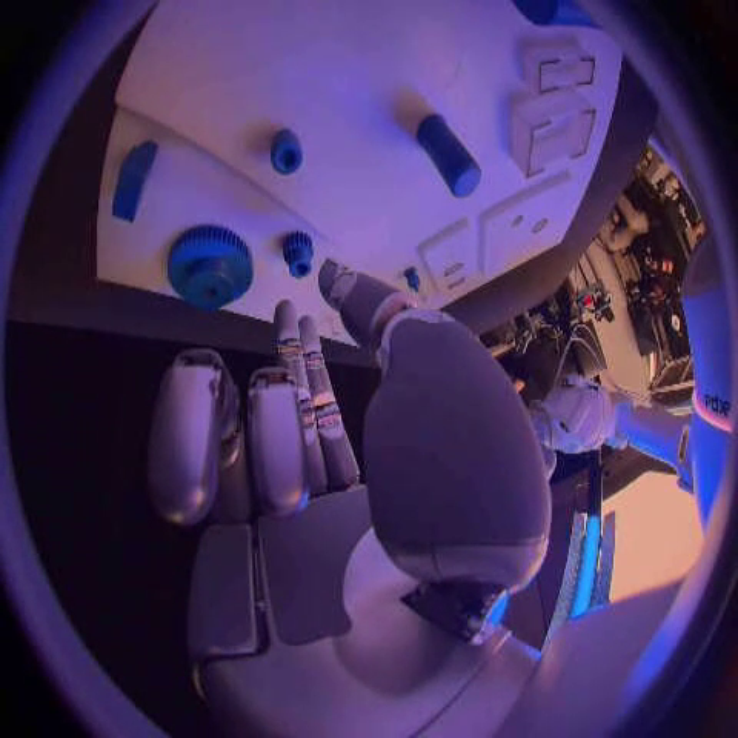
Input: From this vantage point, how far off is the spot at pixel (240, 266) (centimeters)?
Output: about 12.0 centimeters
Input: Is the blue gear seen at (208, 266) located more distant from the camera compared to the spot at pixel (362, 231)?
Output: no
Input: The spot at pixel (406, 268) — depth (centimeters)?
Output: about 20.7 centimeters
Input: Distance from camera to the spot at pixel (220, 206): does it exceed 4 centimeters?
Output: yes
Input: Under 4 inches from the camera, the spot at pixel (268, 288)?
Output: no
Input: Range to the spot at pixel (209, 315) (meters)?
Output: about 0.171 meters
